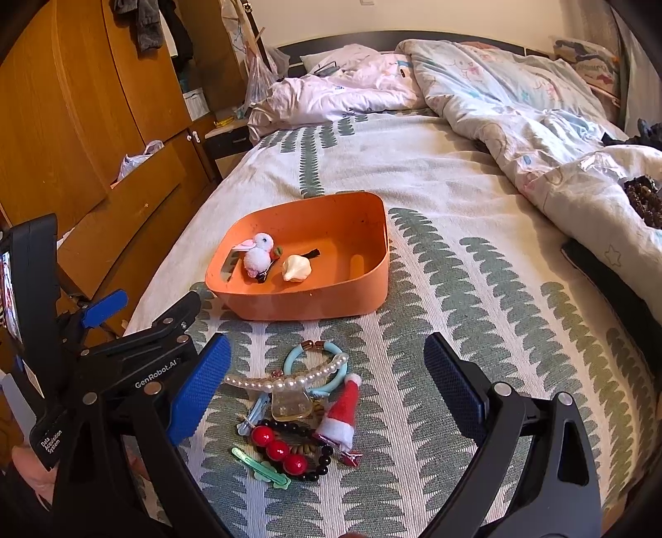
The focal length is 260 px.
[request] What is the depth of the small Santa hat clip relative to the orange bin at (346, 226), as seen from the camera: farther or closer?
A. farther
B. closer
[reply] B
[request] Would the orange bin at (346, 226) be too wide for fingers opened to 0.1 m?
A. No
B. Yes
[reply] B
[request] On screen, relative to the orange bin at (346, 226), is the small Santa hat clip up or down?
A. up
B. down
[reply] B
